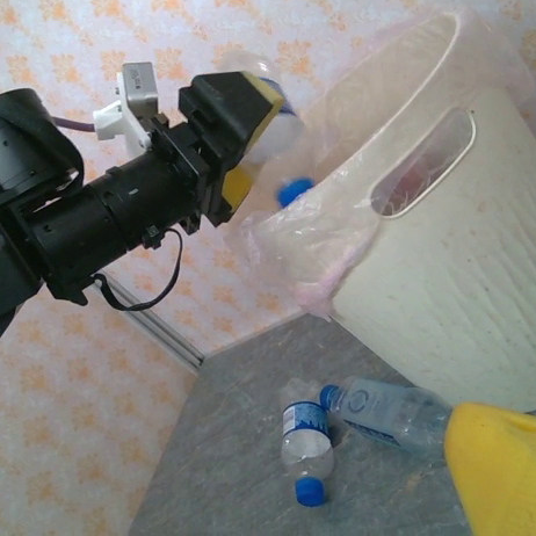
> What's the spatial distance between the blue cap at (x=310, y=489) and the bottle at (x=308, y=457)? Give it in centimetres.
Roughly 3.7 centimetres in a straight line.
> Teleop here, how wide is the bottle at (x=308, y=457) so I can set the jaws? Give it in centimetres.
Best guess: 5.6 centimetres.
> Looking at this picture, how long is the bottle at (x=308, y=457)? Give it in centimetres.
Around 14.4 centimetres, longest side.
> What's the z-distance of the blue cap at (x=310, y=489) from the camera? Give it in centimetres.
Depth: 49.2 centimetres.
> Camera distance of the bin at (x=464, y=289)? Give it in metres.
0.341 metres or so.
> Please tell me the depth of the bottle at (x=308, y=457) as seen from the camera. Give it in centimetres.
Looks like 52.2 centimetres.
